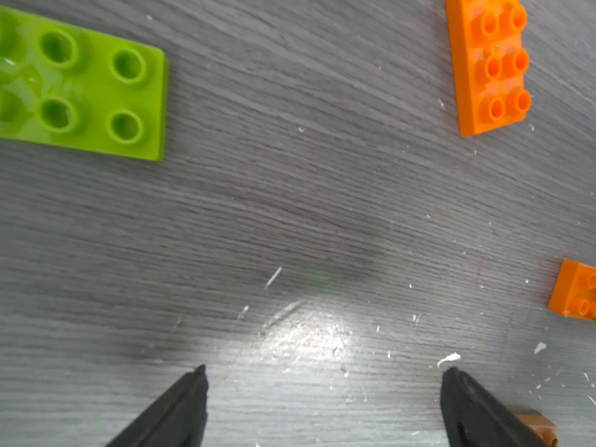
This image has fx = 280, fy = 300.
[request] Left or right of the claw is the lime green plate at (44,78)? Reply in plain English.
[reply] left
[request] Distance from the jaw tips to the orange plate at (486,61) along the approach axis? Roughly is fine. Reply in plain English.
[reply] Estimated 7 cm.
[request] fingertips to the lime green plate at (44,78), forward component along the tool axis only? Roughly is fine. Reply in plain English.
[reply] 2 cm more.
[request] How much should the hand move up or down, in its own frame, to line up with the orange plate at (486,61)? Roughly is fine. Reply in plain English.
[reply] I'd say 10 cm up.
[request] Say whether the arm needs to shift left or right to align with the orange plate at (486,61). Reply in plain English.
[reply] Right, judging by the image.
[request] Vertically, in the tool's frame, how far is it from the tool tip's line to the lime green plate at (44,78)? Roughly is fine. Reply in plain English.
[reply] 9 cm up.
